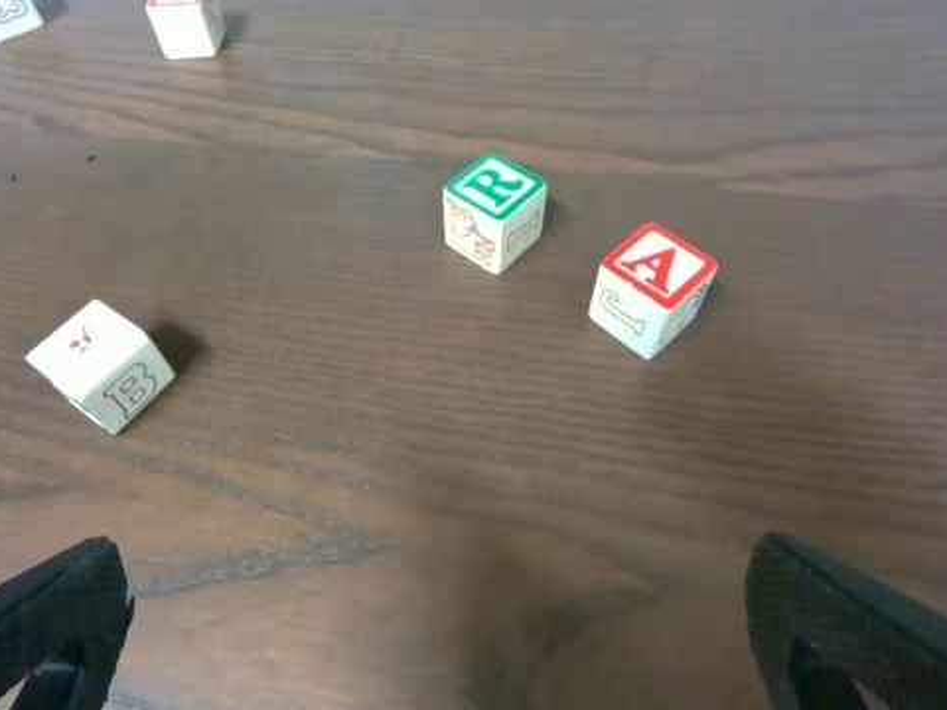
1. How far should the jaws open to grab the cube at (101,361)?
39 mm
